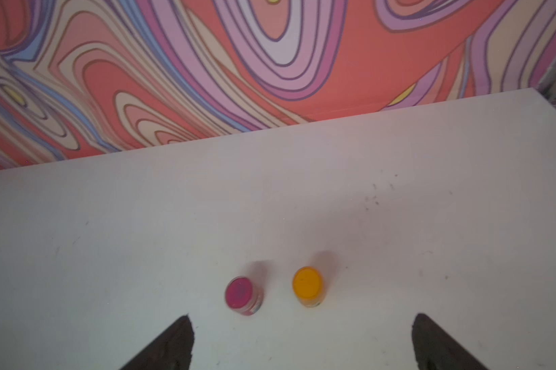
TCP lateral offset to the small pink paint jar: 64 millimetres left.
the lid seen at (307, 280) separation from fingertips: 143 millimetres.
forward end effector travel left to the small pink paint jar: 107 millimetres.
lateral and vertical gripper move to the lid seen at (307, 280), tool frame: 1 millimetre right, then 89 millimetres down.
